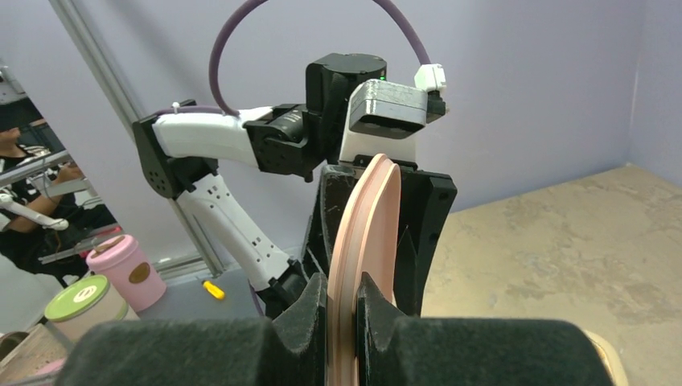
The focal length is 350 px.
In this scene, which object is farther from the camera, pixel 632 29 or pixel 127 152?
pixel 127 152

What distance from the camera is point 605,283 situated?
554 millimetres

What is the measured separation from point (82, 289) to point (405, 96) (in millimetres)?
836

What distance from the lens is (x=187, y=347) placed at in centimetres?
3.2

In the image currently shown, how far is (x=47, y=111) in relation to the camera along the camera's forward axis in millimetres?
759

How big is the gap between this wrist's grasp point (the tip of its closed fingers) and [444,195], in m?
0.138

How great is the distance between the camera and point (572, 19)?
0.673 metres

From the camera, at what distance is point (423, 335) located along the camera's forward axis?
3.3 centimetres

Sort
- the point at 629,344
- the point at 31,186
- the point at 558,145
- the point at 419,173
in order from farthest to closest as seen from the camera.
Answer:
1. the point at 31,186
2. the point at 558,145
3. the point at 629,344
4. the point at 419,173

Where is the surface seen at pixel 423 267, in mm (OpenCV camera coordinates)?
(58, 53, 265)

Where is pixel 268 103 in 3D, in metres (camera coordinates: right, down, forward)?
(-0.166, -0.198, 0.735)

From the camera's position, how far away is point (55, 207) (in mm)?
1397

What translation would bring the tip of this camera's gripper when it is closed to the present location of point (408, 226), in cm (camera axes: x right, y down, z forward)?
(4.9, -0.4, 12.3)

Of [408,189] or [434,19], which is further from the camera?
[434,19]

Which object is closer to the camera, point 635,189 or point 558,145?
point 635,189

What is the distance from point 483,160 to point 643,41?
375 millimetres

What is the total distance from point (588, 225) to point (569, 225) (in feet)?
0.106

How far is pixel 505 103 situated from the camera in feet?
2.458

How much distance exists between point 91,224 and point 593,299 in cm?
176.0

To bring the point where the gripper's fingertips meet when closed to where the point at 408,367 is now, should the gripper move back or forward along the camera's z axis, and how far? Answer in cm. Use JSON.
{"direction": "back", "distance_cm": 11.7}

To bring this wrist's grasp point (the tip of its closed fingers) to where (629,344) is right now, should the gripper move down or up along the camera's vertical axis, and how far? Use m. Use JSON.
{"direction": "down", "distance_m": 0.172}

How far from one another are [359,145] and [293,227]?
0.662 meters

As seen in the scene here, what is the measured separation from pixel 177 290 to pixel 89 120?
44.8 cm

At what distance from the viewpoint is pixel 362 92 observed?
0.722 feet

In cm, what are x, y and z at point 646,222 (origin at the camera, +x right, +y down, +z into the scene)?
(55.3, 4.6, 63.8)

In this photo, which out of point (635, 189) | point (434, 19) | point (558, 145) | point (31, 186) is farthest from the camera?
point (31, 186)

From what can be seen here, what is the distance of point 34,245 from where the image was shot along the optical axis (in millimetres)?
1484
